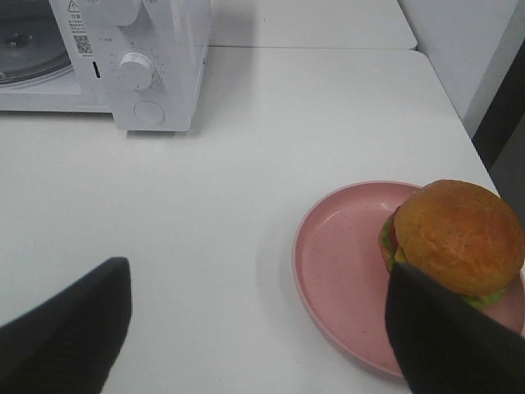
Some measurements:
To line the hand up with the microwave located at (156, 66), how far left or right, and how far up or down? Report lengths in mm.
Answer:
left by 108, up by 31
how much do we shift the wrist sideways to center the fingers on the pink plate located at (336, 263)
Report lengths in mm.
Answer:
right by 76
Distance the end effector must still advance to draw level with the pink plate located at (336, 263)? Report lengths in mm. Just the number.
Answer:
240
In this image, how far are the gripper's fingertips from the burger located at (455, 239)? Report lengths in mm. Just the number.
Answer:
253
